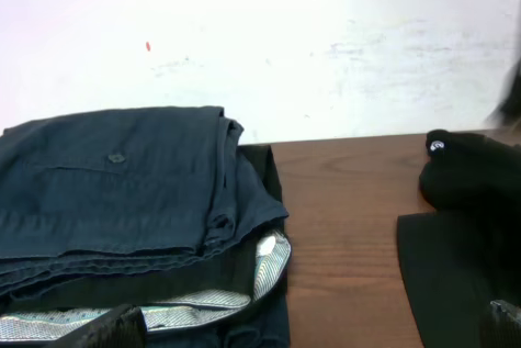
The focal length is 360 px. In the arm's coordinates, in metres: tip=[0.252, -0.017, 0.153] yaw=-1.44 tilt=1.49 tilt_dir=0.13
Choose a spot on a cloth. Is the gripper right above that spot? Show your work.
Cloth: at (108, 192)
Spot straight below the gripper: below the picture
Offset right in the picture ≈ -0.173 m
Offset up in the picture ≈ 0.188 m
Picture right, in the arm's axes = (cos(yaw), sin(yaw)) = (cos(-1.44), sin(-1.44)) = (0.130, -0.991)
Picture up, in the arm's axes = (-sin(yaw), cos(yaw)) = (0.991, 0.130)
Move = offset right * picture right + offset up * picture up = -0.173 * (0.130, -0.991) + 0.188 * (0.991, 0.130) = (0.164, 0.196) m
New position = tip + move = (0.252, -0.017) + (0.164, 0.196) = (0.416, 0.179) m
Distance to move = sqrt(0.164^2 + 0.196^2) = 0.256 m
Lined up (within 0.02 m)? 0.256 >= 0.02, so no
